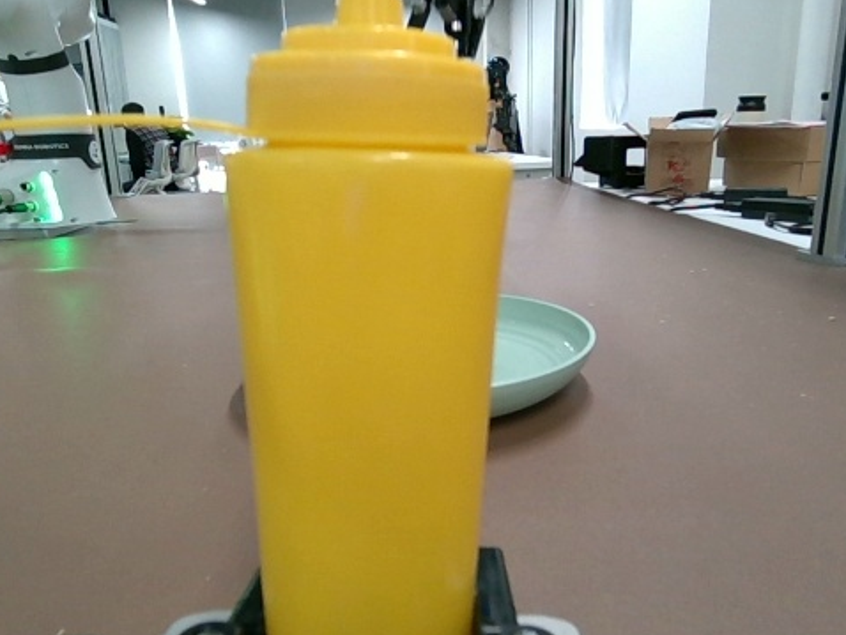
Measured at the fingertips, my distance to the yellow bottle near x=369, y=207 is 4.4in.
